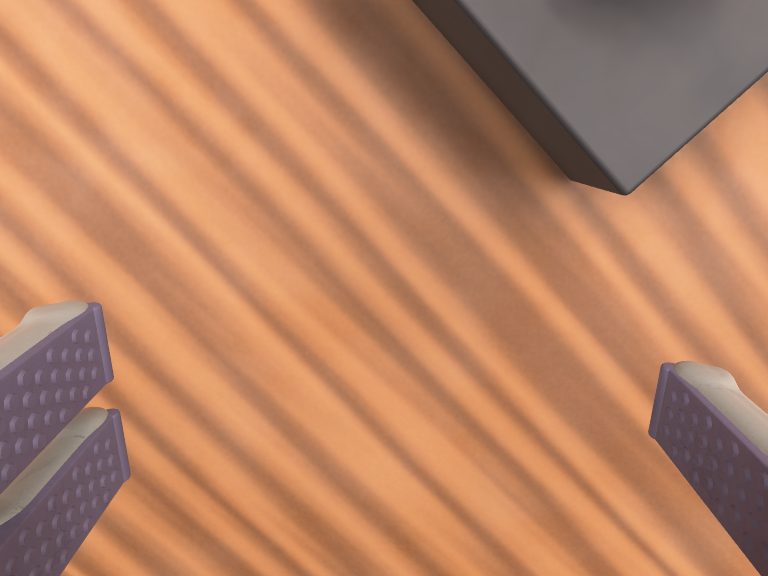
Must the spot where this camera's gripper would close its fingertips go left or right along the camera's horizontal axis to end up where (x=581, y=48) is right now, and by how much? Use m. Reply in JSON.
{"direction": "right", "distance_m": 0.052}

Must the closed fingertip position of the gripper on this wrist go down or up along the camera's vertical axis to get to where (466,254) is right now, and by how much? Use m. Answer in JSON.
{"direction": "up", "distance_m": 0.037}

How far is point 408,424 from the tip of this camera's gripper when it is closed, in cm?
11.2

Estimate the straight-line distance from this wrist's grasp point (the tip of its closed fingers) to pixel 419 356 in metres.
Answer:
0.10

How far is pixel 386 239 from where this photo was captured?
21.6 cm

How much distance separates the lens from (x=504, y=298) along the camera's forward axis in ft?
0.73

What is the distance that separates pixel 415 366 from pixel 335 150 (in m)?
0.09

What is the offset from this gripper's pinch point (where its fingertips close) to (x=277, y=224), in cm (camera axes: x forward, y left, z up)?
(8.4, 4.0, 4.8)

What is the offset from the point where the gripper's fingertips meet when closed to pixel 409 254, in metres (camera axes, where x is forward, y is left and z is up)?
(0.087, -0.009, 0.037)

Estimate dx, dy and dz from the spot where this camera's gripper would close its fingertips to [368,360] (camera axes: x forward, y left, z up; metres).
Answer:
(0.099, 0.006, -0.005)

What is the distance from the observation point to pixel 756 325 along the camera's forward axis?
0.742 ft

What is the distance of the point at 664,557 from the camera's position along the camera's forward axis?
0.838 feet

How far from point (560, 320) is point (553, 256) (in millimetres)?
26

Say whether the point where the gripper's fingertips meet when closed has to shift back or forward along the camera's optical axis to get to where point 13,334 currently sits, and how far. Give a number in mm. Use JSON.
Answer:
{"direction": "back", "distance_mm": 24}

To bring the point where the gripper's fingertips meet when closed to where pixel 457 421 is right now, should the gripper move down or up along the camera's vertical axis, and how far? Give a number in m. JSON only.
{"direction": "down", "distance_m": 0.031}

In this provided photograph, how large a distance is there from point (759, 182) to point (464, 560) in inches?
7.63

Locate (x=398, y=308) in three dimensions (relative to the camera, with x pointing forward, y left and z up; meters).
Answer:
(0.224, -0.006, -0.008)

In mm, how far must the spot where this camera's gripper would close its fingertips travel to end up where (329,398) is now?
108

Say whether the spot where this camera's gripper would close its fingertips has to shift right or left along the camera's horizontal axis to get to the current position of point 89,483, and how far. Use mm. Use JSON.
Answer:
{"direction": "left", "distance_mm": 61}

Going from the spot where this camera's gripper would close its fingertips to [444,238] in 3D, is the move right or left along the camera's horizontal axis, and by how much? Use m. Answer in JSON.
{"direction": "right", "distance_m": 0.022}
